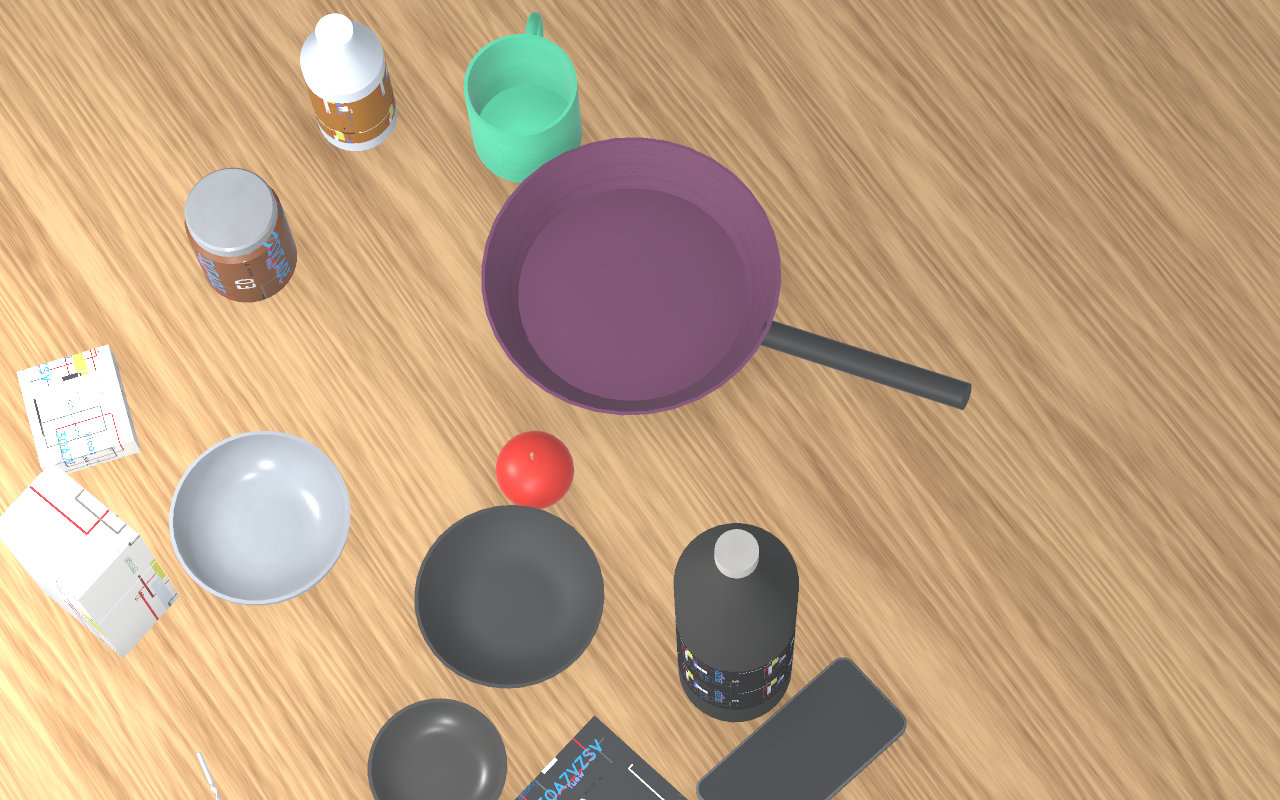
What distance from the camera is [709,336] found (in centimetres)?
232.7

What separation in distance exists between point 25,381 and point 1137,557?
0.891 meters

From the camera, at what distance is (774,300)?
2.292 m

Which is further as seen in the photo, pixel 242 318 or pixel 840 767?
pixel 242 318

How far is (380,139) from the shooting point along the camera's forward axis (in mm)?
2391

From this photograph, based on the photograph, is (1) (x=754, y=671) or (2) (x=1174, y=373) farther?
(2) (x=1174, y=373)

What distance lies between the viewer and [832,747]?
220.5cm

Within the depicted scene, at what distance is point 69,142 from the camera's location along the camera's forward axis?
2.405 m

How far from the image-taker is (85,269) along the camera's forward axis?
2366mm

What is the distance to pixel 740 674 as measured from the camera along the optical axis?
2084 mm

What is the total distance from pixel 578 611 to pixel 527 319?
0.252 meters

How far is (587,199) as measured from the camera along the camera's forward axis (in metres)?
2.371

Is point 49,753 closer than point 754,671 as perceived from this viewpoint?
No

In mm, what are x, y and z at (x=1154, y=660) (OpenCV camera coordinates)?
(398, 201, 2230)

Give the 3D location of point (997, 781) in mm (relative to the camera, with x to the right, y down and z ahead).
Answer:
(273, 291, 2201)

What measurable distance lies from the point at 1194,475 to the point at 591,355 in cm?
48.9

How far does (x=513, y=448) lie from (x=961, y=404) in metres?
0.349

